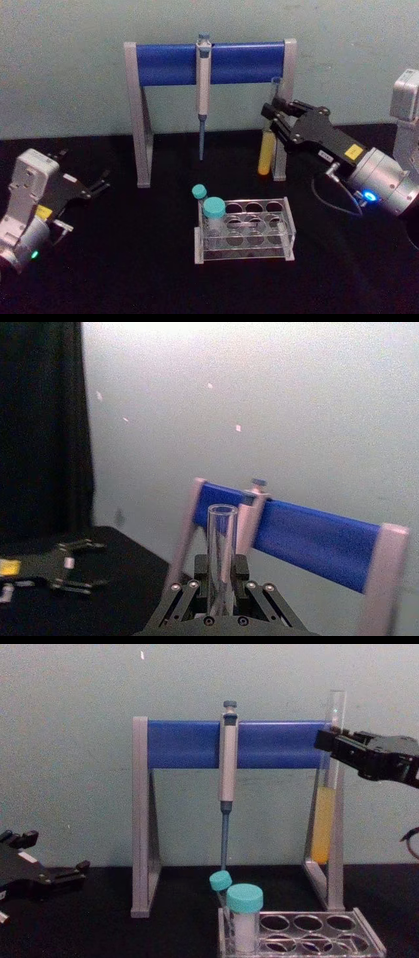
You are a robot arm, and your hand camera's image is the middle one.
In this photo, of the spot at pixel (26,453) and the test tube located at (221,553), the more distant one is the spot at pixel (26,453).
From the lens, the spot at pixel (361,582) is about 25.6cm away.
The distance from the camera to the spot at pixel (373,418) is 34.3cm.
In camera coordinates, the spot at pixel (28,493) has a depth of 89.8cm.
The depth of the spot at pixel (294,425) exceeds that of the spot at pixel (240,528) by 9.2cm.
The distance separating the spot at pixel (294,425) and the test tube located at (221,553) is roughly 33.5cm.
